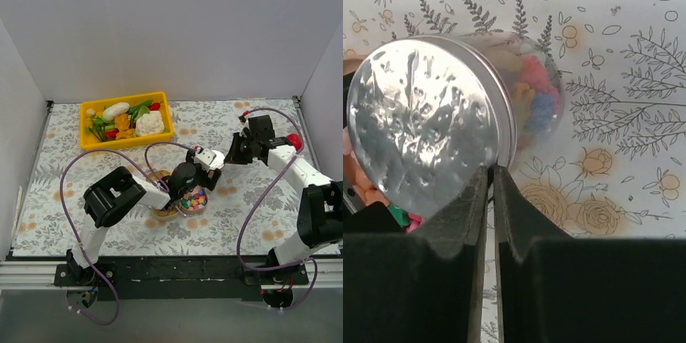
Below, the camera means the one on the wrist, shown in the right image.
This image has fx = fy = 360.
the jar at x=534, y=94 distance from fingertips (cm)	5.9
